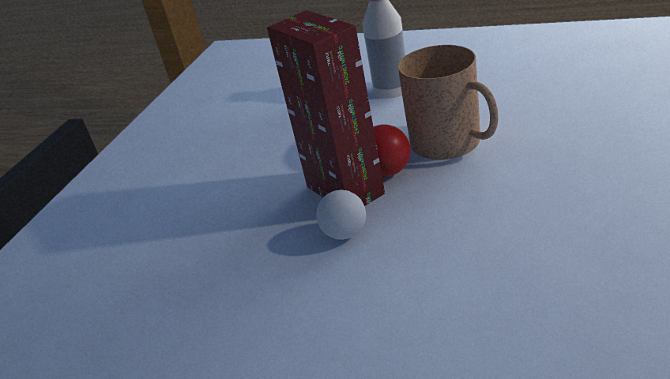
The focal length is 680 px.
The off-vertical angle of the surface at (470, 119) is 1 degree.
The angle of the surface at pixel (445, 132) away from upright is 1 degree.
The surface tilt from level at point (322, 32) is 0 degrees.
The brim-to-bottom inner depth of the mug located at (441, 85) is 11.4 cm.
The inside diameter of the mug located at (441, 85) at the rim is 9.4 cm.
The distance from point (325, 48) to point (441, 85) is 17.9 cm.
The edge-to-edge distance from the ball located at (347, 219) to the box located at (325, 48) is 0.7 cm.
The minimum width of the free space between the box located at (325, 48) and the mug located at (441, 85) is 8.4 cm.
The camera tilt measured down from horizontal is 34 degrees.
